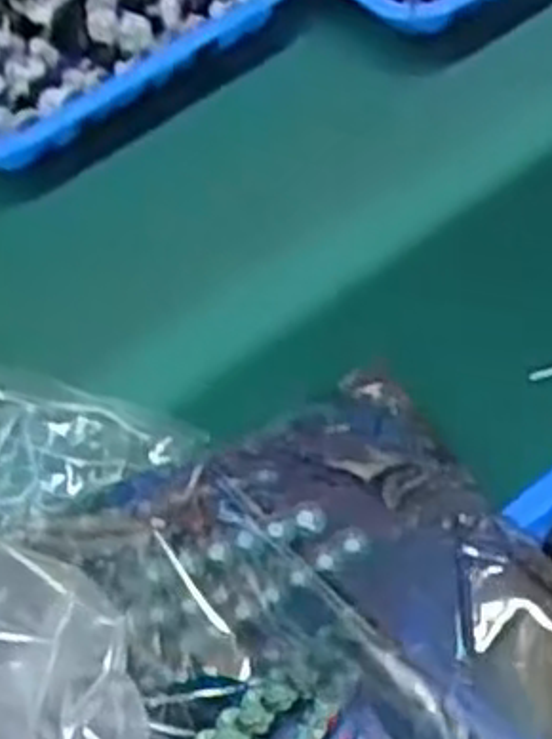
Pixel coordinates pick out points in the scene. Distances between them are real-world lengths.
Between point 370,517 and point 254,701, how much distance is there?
107mm

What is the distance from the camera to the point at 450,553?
554 millimetres

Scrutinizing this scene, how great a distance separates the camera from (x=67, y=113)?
826 millimetres

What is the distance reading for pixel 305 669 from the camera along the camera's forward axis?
1.771 feet

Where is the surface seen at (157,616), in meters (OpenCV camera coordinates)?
(-0.052, 0.106, 0.553)

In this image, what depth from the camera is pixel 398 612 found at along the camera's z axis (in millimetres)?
551

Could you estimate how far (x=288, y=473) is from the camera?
59.2 centimetres

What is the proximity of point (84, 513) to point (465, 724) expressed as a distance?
19.7 cm

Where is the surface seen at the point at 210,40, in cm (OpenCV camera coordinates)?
(-3.9, -20.5, 87.1)

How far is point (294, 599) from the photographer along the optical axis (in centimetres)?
54.9

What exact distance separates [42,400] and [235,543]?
177 mm

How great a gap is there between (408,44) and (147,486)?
0.42 m

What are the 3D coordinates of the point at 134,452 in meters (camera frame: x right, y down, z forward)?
(-0.071, 0.043, 0.660)

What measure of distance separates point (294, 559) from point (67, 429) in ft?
0.56

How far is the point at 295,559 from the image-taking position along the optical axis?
551mm

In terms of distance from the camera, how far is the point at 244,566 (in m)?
0.56

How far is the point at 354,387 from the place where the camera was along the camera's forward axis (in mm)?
677
